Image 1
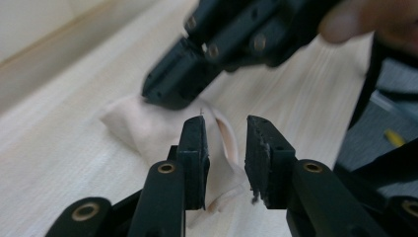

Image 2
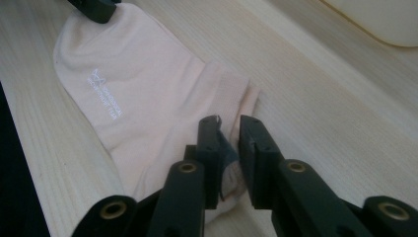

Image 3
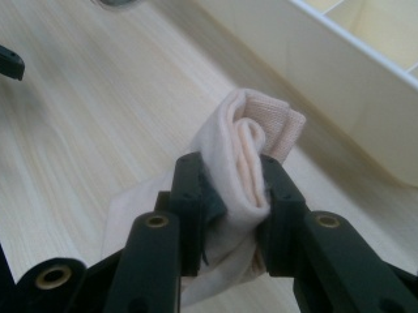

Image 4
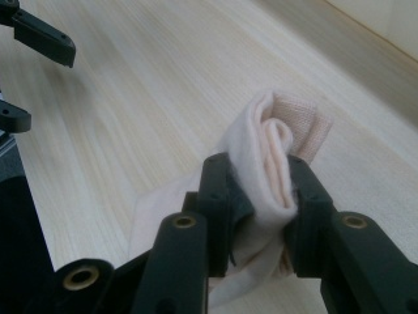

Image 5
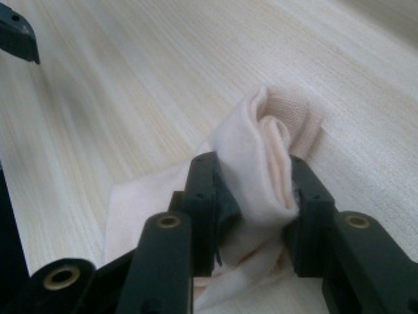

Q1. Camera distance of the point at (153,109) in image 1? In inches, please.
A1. 4.9

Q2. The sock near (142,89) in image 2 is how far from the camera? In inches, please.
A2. 5.8

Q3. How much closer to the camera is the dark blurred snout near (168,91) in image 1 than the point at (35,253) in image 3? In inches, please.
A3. 3.5

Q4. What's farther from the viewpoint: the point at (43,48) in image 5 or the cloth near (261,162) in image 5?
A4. point at (43,48) in image 5

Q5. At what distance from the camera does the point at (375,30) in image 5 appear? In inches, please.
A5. 4.7

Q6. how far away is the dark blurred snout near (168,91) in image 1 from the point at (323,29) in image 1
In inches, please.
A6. 2.9

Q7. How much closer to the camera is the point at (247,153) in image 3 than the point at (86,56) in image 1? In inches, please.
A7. 2.8

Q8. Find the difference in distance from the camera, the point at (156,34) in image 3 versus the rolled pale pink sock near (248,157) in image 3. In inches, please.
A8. 6.4

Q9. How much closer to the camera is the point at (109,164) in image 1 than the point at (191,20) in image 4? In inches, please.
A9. 3.4

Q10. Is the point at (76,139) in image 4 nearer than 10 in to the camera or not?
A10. yes

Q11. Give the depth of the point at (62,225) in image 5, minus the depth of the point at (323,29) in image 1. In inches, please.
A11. 2.6

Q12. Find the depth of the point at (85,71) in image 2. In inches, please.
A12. 6.3

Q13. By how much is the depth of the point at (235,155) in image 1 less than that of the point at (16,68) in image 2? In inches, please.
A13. 1.2

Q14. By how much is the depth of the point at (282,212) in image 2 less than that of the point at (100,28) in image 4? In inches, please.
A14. 7.8

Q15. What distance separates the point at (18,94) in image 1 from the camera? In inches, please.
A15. 5.6

